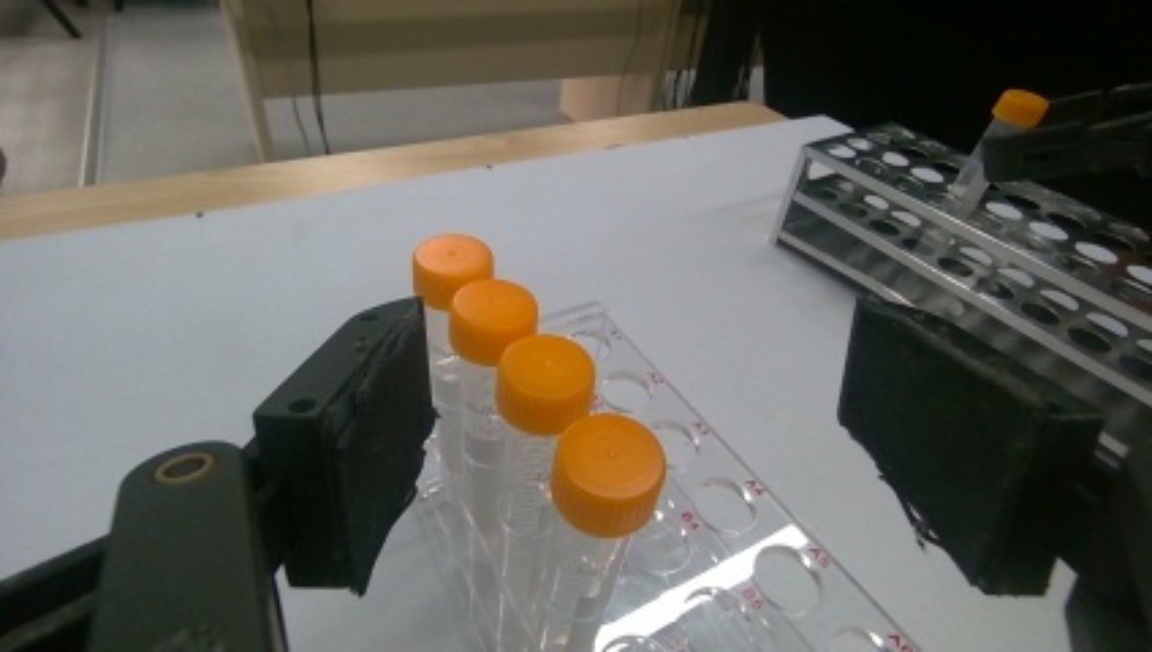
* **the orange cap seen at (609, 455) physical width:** 2.0 cm
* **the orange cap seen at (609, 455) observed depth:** 10.8 cm
